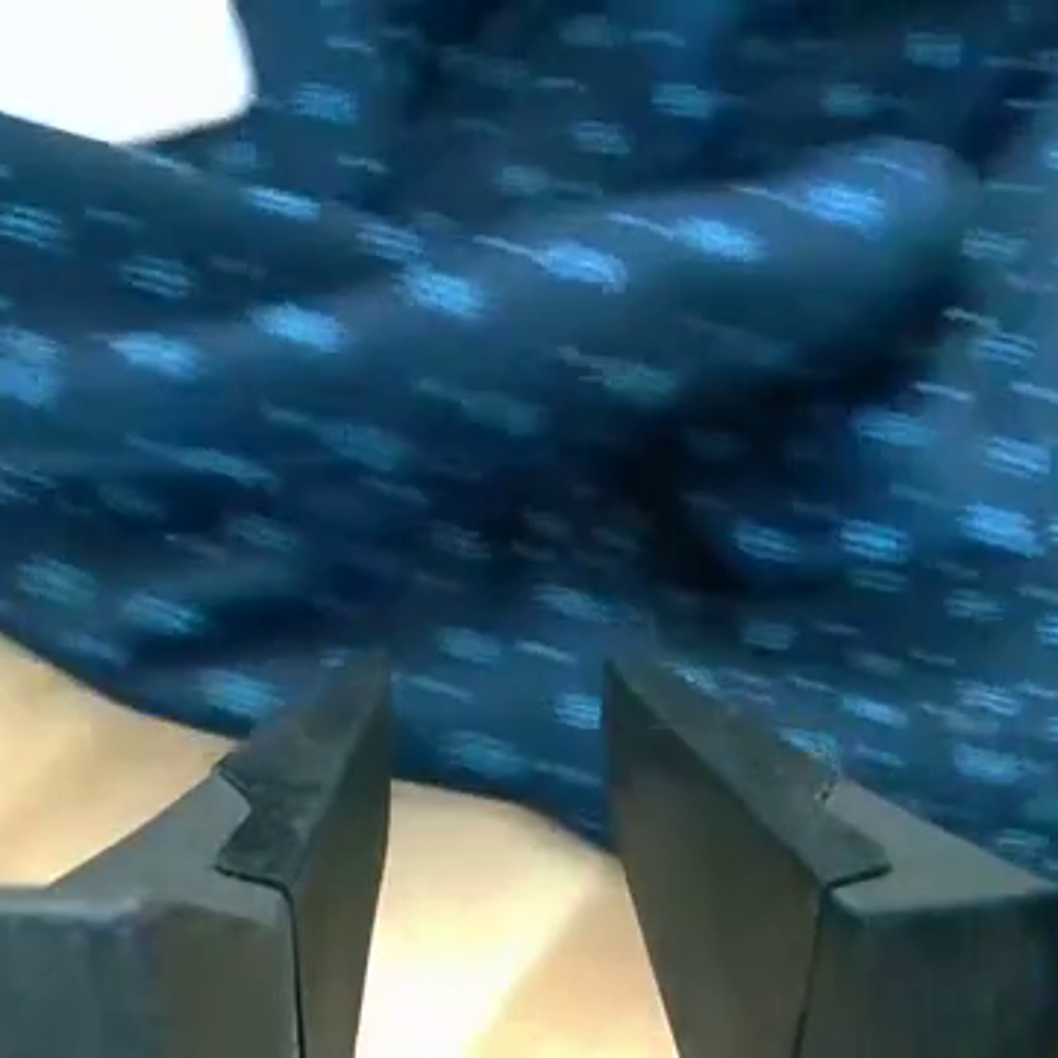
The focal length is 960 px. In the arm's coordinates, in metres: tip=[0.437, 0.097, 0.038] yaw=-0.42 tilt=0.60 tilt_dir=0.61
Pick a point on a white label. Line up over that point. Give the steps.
White label: at (124, 72)
Where the gripper would land: (406, 700)
Error right in the image ≈ -0.046 m
Error up in the image ≈ 0.096 m
Image right, in the arm's axes = (cos(yaw), sin(yaw)) = (cos(-0.42), sin(-0.42)) = (0.913, -0.408)
Image up, in the arm's axes = (-sin(yaw), cos(yaw)) = (0.408, 0.913)
Move = error right * image right + error up * image up = -0.046 * (0.913, -0.408) + 0.096 * (0.408, 0.913) = (-0.003, 0.106) m
New position = tip + move = (0.437, 0.097) + (-0.003, 0.106) = (0.434, 0.203) m
Length of the move = sqrt((-0.003)^2 + 0.106^2) = 0.106 m
Lined up to begin with (within 0.02 m)? 0.106 >= 0.02, so no
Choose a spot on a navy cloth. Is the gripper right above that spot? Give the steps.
Navy cloth: at (724, 333)
Where the gripper would land: (406, 700)
Error right in the image ≈ 0.041 m
Error up in the image ≈ 0.053 m
Image right, in the arm's axes = (cos(yaw), sin(yaw)) = (cos(-0.42), sin(-0.42)) = (0.913, -0.408)
Image up, in the arm's axes = (-sin(yaw), cos(yaw)) = (0.408, 0.913)
Move = error right * image right + error up * image up = 0.041 * (0.913, -0.408) + 0.053 * (0.408, 0.913) = (0.059, 0.032) m
New position = tip + move = (0.437, 0.097) + (0.059, 0.032) = (0.496, 0.129) m
Length of the move = sqrt(0.059^2 + 0.032^2) = 0.067 m
Lined up (within 0.02 m)? 0.067 >= 0.02, so no
